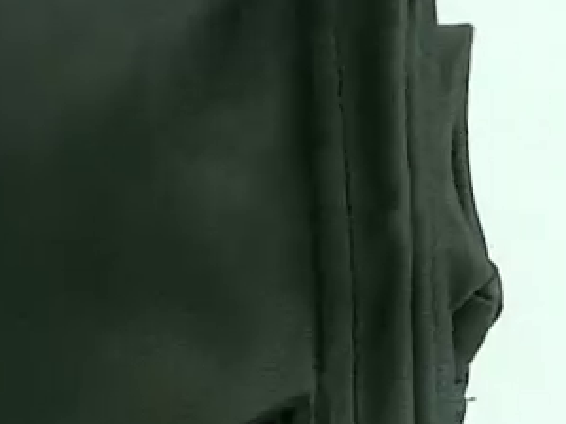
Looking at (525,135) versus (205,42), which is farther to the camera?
(525,135)

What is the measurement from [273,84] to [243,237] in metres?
0.029

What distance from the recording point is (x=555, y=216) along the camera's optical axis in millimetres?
191

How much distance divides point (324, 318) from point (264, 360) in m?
0.014

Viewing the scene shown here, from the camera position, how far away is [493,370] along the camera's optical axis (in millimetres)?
187

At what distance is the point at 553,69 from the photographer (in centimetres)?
19.3

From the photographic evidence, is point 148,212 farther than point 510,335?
No

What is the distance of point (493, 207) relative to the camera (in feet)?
0.621

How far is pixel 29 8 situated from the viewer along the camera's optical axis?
0.524 feet

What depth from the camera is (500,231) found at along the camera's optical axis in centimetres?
18.9

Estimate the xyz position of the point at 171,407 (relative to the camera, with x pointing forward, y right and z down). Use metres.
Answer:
(0.157, -0.021, 0.036)

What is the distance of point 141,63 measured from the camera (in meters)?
0.161

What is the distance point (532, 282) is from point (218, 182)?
3.03 inches

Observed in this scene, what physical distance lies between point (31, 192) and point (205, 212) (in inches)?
1.19

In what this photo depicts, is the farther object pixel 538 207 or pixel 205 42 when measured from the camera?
pixel 538 207

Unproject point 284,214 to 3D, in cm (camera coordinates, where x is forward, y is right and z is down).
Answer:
(16.3, 0.0, 0.1)

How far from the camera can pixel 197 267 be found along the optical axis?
0.526ft

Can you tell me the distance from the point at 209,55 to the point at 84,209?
0.118 ft

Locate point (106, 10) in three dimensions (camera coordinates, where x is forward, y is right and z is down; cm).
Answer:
(16.0, -3.0, -3.5)

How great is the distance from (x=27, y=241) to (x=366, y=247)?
0.060 metres

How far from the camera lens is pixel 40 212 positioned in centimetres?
15.9
